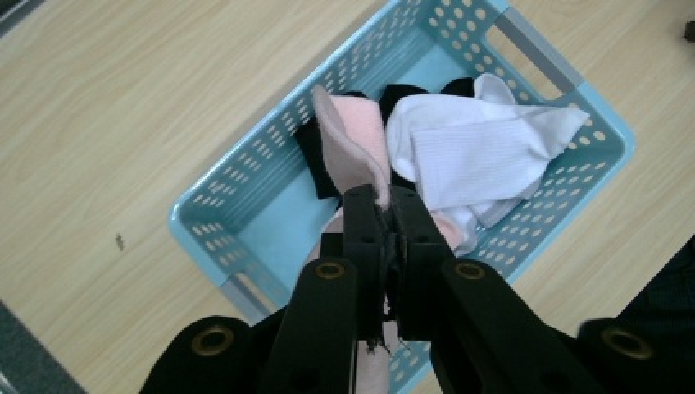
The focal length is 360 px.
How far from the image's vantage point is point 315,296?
6.5cm

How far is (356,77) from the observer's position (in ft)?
1.07

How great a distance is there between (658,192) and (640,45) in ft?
0.50

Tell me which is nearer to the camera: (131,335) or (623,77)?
(131,335)

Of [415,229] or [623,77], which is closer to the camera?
[415,229]

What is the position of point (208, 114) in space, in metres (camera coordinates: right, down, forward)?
(-0.131, -0.078, 0.338)

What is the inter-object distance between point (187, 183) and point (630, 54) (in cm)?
46.2

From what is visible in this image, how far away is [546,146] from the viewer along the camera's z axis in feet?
0.97

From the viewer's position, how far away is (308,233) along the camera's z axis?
33.2cm

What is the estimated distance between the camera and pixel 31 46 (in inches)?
13.21

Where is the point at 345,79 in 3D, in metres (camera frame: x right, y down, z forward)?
(-0.001, -0.101, 0.308)

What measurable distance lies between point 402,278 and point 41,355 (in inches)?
47.76

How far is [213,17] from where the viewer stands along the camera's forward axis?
1.129ft

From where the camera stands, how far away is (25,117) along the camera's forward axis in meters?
0.33

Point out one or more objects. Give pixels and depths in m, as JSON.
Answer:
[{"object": "white sock", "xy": [482, 143], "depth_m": 0.306}, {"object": "black sock", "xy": [308, 148], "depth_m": 0.301}, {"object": "light blue perforated basket", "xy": [228, 176], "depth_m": 0.278}]

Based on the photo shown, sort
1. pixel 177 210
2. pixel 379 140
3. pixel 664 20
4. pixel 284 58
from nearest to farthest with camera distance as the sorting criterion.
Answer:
pixel 379 140
pixel 177 210
pixel 284 58
pixel 664 20

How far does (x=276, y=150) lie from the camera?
1.036 feet
